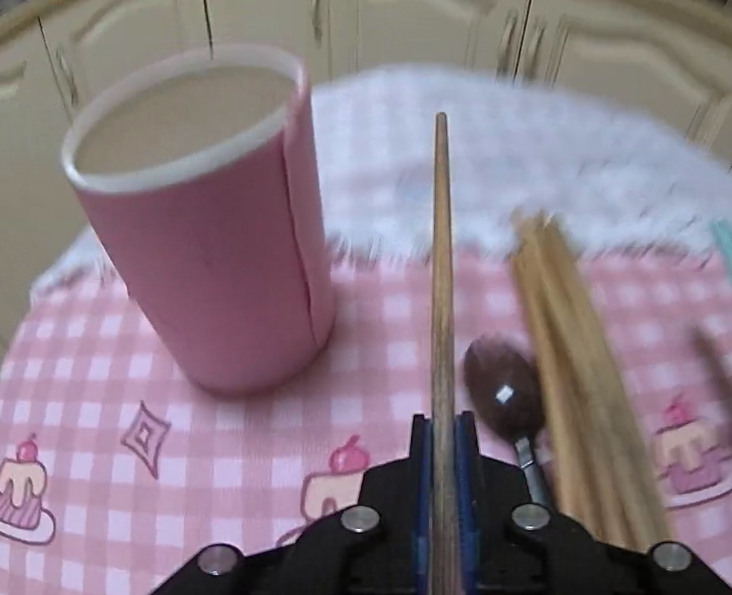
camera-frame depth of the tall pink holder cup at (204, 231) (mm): 117
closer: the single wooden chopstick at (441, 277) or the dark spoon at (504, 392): single wooden chopstick
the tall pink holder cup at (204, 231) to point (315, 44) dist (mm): 938
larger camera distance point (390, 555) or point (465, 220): point (465, 220)
